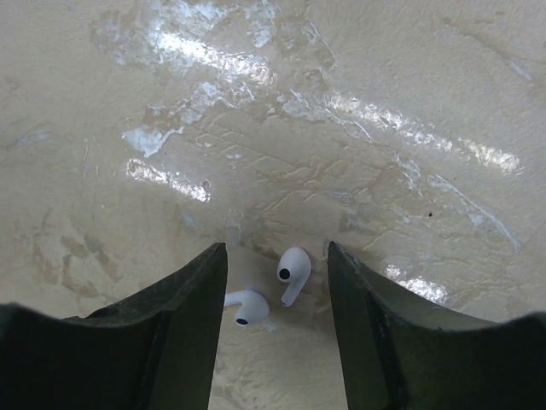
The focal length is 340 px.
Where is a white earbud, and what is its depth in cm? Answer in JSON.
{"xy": [294, 264], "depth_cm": 16.6}
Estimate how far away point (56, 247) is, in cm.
19.5
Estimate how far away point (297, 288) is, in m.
0.170
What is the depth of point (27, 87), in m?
0.183
